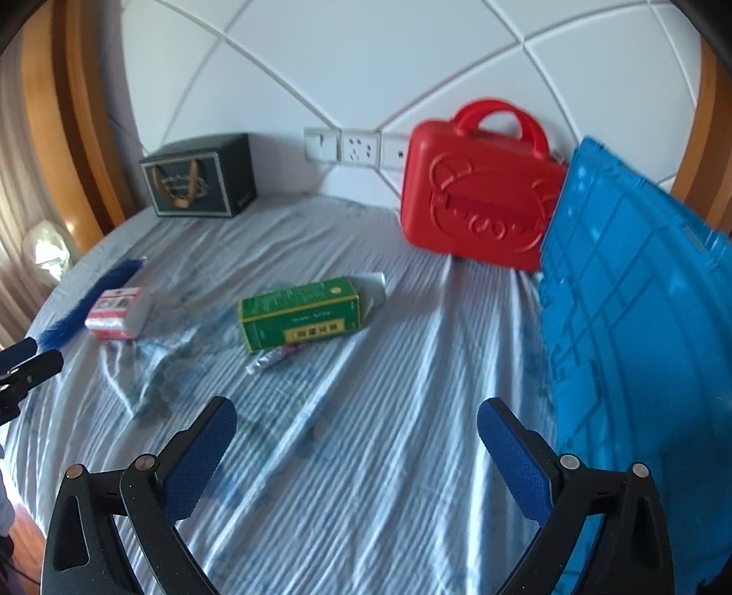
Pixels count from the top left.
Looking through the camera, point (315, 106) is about 19 in away.
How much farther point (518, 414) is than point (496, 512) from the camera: 3 in.
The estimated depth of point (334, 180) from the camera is 24 in.
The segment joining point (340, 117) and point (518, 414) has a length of 23 in.
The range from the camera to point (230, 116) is 20 in.
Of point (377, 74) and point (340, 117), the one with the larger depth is point (340, 117).
